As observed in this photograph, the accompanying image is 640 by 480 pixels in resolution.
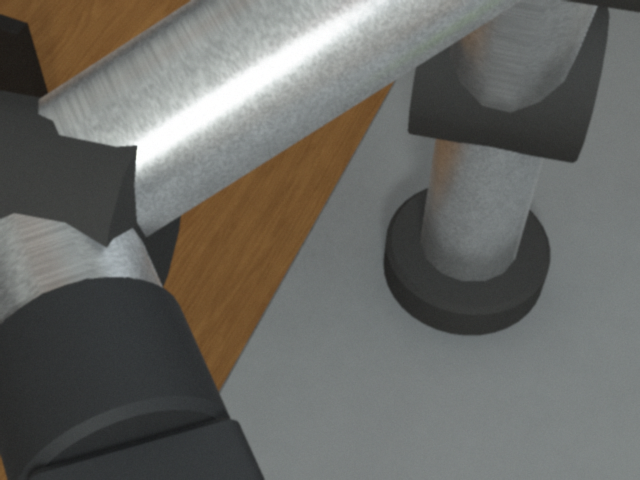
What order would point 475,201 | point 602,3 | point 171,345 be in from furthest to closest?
point 475,201 → point 602,3 → point 171,345

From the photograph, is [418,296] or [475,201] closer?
[475,201]

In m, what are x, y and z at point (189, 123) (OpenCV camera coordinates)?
(-0.047, -0.042, 0.359)

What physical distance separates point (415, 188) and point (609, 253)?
0.506ft

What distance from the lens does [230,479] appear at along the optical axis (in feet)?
0.997

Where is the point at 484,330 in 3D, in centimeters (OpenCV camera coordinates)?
(11.4, 6.3, 68.5)

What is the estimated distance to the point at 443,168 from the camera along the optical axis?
61.0 centimetres

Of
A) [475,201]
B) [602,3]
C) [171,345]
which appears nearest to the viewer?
[171,345]

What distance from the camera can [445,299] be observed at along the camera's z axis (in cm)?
67.0

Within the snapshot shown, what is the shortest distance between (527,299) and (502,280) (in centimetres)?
2.1

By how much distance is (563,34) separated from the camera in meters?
0.443

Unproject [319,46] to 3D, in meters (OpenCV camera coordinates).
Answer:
(0.000, -0.070, 0.355)

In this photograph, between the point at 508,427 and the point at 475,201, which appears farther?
the point at 508,427

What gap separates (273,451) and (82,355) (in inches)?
13.70

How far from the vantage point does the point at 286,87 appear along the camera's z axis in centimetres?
35.9

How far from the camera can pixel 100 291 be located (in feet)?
1.073

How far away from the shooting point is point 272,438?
0.645 m

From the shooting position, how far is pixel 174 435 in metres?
0.311

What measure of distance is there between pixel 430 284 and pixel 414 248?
3.2cm

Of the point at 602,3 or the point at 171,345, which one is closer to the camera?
the point at 171,345

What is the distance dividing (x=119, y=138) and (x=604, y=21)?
0.294m

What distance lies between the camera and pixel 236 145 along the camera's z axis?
0.368 m

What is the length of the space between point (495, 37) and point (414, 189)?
1.074 feet
